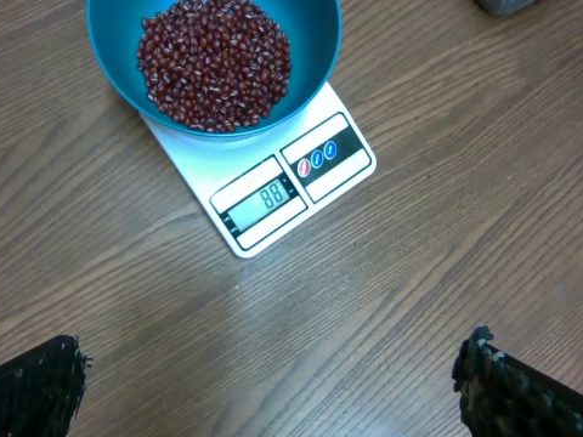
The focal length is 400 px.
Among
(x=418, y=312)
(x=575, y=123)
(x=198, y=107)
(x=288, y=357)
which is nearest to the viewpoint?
(x=198, y=107)

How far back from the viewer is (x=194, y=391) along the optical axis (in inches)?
12.73

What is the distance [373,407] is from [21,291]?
1.023 feet

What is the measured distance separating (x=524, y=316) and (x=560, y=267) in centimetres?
6.3

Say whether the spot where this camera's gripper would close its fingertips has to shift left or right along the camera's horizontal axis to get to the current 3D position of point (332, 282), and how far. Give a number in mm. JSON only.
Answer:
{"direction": "right", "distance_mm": 41}

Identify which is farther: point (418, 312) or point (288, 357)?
point (418, 312)

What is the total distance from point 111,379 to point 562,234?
0.441 m

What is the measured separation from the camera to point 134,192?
333 mm

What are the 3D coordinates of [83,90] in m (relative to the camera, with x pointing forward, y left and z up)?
(0.336, 0.182, 0.112)

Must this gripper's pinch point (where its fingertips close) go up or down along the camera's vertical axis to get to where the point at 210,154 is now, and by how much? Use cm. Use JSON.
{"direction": "up", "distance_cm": 8.7}

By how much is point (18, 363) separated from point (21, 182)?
305 millimetres

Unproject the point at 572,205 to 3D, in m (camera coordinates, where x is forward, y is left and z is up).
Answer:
(0.406, -0.283, 0.013)

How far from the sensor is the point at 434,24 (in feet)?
1.322

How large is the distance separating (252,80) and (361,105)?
0.391 ft

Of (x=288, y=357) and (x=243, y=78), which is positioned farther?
(x=288, y=357)

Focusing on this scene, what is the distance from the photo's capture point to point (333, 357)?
0.346 m

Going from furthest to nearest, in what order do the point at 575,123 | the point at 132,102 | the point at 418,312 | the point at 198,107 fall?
the point at 575,123
the point at 418,312
the point at 198,107
the point at 132,102

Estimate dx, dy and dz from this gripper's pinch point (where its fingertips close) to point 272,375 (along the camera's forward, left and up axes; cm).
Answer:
(24.0, 1.2, -10.0)

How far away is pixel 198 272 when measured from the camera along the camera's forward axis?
335 mm

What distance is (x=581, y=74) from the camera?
1.399 feet

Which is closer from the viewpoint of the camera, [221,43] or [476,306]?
[221,43]

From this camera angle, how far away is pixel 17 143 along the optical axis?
1.053ft

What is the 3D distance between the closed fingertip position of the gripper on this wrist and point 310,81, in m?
0.240

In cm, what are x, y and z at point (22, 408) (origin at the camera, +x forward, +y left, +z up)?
(7.2, 5.1, -3.6)

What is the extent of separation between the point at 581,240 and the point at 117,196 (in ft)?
1.465

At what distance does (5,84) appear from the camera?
0.325 m

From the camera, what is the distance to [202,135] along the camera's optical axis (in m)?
0.250
